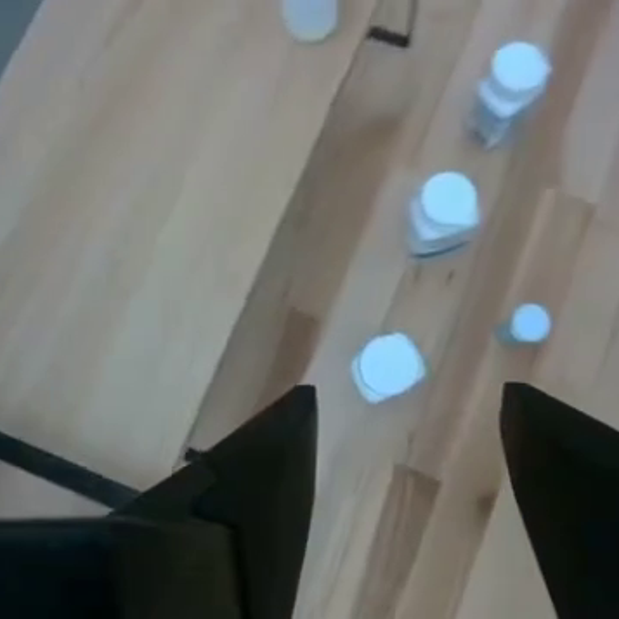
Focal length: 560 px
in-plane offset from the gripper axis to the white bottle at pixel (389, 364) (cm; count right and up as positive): [1.0, -10.4]
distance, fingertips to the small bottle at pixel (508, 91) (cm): 36.7
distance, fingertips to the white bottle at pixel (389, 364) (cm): 26.3
